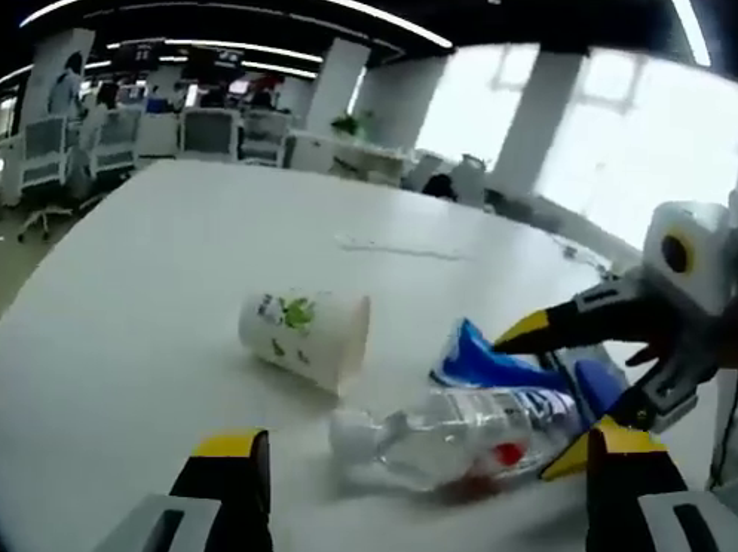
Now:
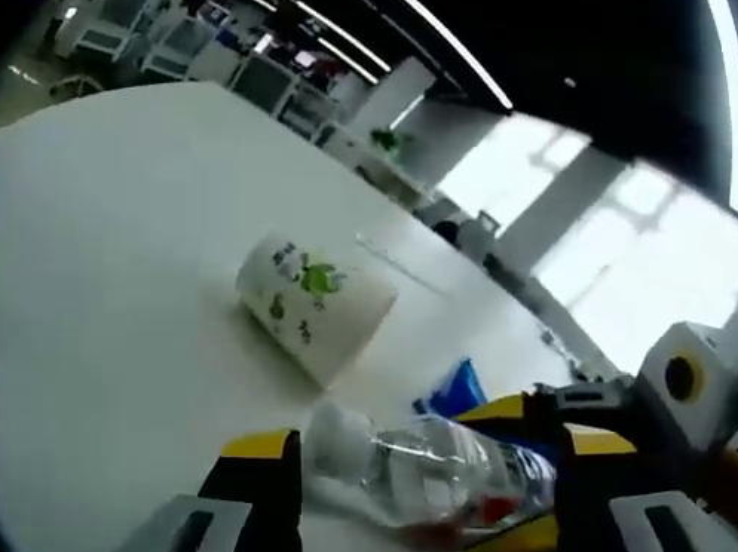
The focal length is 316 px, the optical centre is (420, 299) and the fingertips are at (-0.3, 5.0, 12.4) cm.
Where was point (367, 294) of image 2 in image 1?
[337, 311]
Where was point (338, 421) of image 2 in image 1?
[340, 422]
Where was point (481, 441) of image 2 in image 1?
[477, 397]
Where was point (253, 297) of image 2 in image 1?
[257, 347]
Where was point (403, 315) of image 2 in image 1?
[412, 296]
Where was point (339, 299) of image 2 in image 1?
[316, 324]
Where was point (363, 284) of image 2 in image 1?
[331, 304]
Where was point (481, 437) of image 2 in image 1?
[478, 392]
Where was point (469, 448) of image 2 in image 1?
[464, 409]
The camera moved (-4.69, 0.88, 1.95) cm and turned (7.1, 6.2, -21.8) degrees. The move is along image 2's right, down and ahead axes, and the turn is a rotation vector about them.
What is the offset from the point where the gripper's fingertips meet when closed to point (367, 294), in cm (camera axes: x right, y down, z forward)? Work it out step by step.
In image 1: (337, 311)
Lens distortion: small
With the camera's turn undone = (337, 311) rotated by (-7.1, -6.2, 21.8) degrees = (293, 311)
Shift in x = 293 − 367 = -74 px
Pixels from centre = 293 − 420 = -127 px
Depth = (focal length × move right − pixels from centre × move ahead) / shift = (316 × (-4.69) − (-127) × 1.95) / (-74) = (-1482.04 − (-247.65)) / (-74) = -1234.39 / (-74) = 16.7 cm
Right of the camera = (x − centre x) × depth / focal length = (367 − 420) × 16.7 / 316 = -2.8 cm
Down from the camera = (y − centre y) × depth / focal length = (294 − 299) × 16.7 / 316 = -0.3 cm
Offset = (right, down, depth) − fingertips = (-2.8, -0.3, 16.7) − (-0.3, 5.0, 12.4) = (-2.5, -5.3, 4.3) cm
Would the fingertips close on that exact spot? no
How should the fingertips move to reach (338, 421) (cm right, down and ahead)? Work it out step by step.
In image 1: (340, 422)
Lens distortion: small
With the camera's turn undone = (340, 422) rotated by (-7.1, -6.2, 21.8) degrees = (245, 425)
Shift in x = 245 − 338 = -93 px
Pixels from centre = 245 − 420 = -175 px
Depth = (focal length × move right − pixels from centre × move ahead) / shift = (316 × (-4.69) − (-175) × 1.95) / (-93) = (-1482.04 − (-341.25)) / (-93) = -1140.79 / (-93) = 12.3 cm
Right of the camera ≈ -3.5 cm
Down from the camera ≈ 5.2 cm
Offset = (right, down, depth) − fingertips = (-3.5, 5.2, 12.3) − (-0.3, 5.0, 12.4) = (-3.2, 0.2, -0.1) cm
Would the fingertips close on that exact spot? maybe
